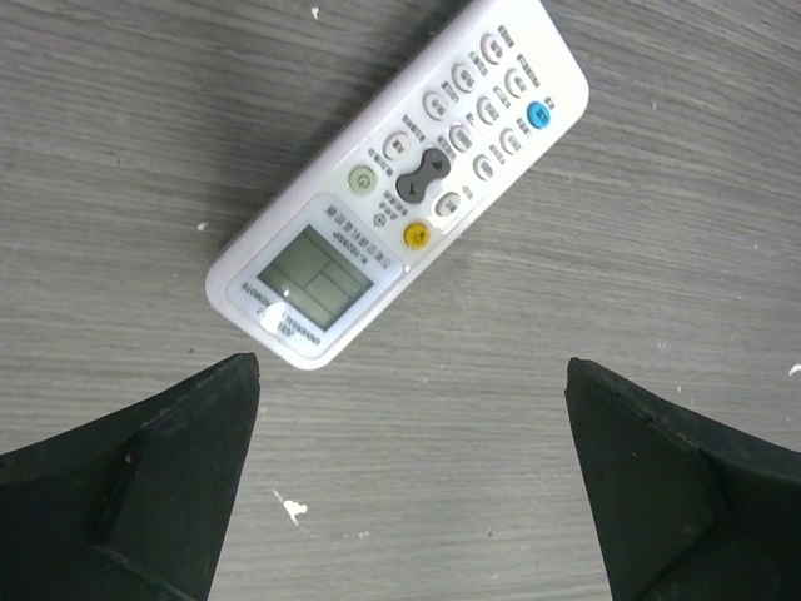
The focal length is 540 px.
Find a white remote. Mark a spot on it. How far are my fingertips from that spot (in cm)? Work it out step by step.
Where the fingertips would meet: pixel (409, 368), depth ~ 14.9 cm
White remote: pixel (484, 100), depth ~ 15.8 cm
Ahead = object depth - fingertip depth = 15.8 - 14.9 = 0.9 cm
Right of the fingertips ~ 2.2 cm
Down from the fingertips ~ -7.7 cm
Total distance = sqrt(ahead**2 + right**2 + down**2) = sqrt(0.9**2 + 2.2**2 + (-7.7)**2) = 8.1 cm
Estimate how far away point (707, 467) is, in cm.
7.7
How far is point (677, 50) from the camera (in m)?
0.197
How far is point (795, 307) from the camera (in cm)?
27.9
